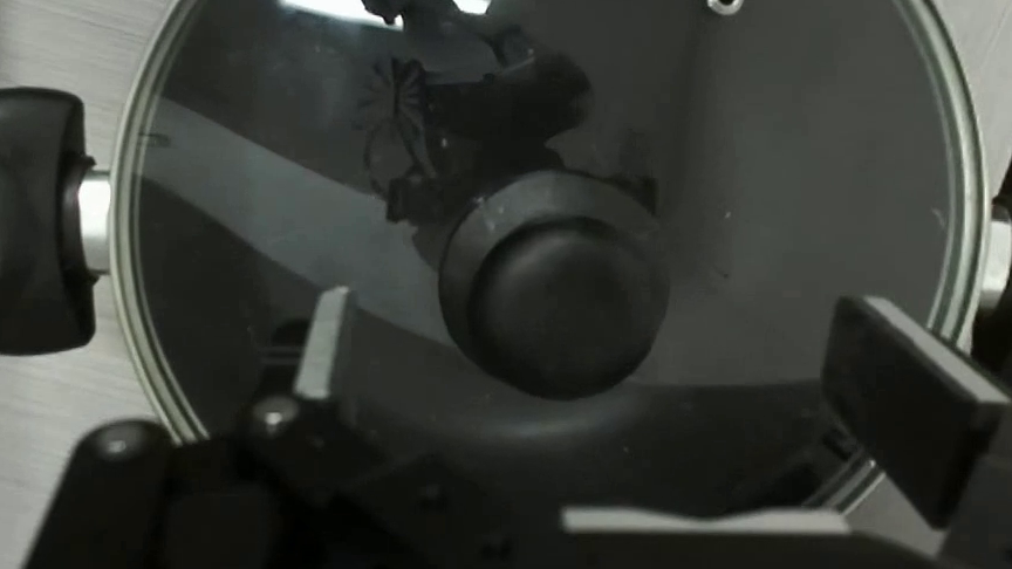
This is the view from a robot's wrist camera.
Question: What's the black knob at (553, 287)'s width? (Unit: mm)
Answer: Around 55 mm.

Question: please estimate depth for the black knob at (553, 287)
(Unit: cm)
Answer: Around 19.9 cm.

